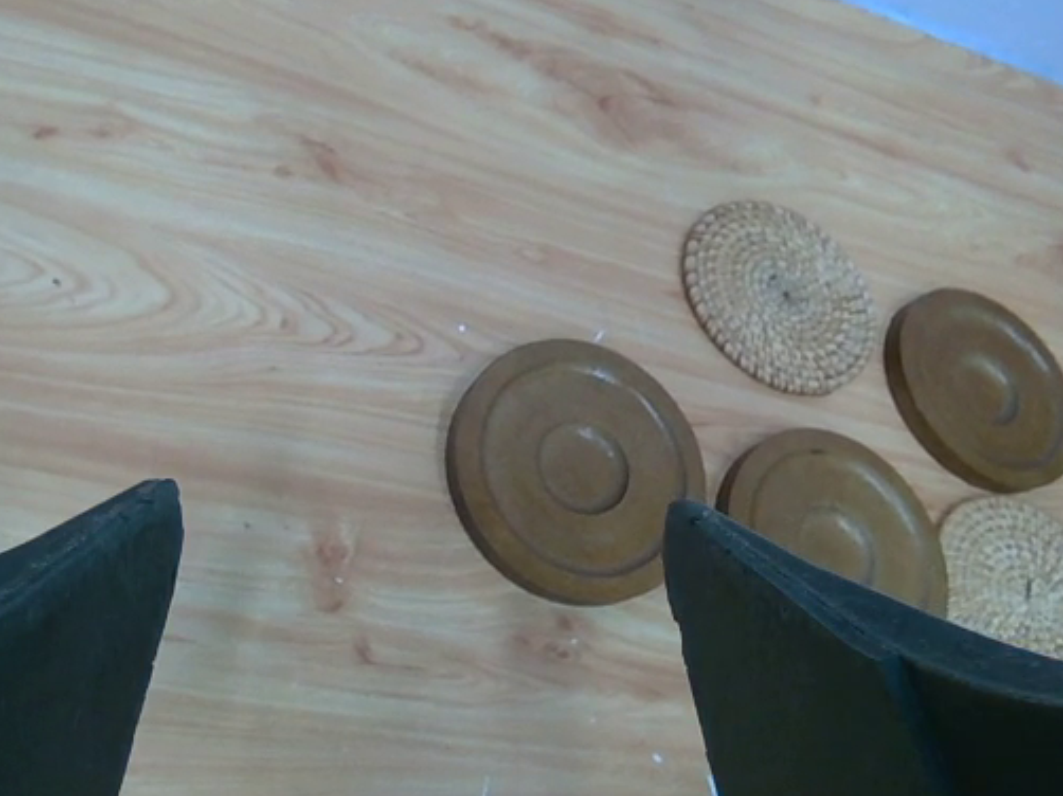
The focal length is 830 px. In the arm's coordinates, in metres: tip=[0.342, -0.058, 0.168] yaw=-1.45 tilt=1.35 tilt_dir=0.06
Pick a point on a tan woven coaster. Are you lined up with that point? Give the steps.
Tan woven coaster: at (780, 297)
Spot straight below the gripper: (300, 656)
Error right in the image ≈ 0.218 m
Error up in the image ≈ 0.185 m
Image right, in the arm's axes = (cos(yaw), sin(yaw)) = (cos(-1.45), sin(-1.45)) = (0.121, -0.993)
Image up, in the arm's axes = (-sin(yaw), cos(yaw)) = (0.993, 0.121)
Move = error right * image right + error up * image up = 0.218 * (0.121, -0.993) + 0.185 * (0.993, 0.121) = (0.210, -0.194) m
New position = tip + move = (0.342, -0.058) + (0.210, -0.194) = (0.552, -0.252) m
Distance to move = sqrt(0.210^2 + (-0.194)^2) = 0.286 m
Lined up (within 0.02 m)? 0.286 >= 0.02, so no
